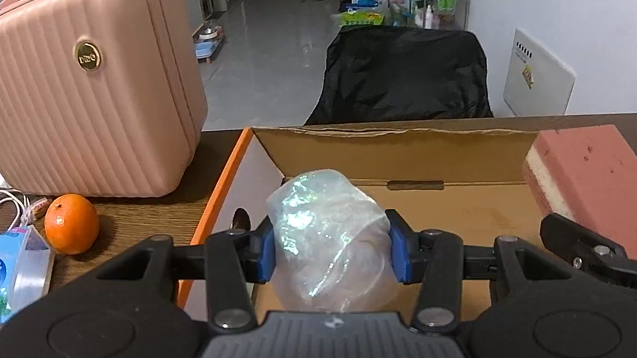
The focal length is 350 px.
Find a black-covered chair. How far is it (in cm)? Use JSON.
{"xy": [404, 77], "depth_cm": 105.6}
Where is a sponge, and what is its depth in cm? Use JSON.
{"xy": [606, 192], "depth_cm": 12.8}
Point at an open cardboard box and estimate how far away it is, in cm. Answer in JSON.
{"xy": [431, 142], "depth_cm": 31.4}
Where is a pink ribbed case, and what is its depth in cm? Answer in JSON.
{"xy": [82, 89], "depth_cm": 24.3}
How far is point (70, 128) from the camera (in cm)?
26.5
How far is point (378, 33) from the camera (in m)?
1.042
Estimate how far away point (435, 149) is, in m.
0.318
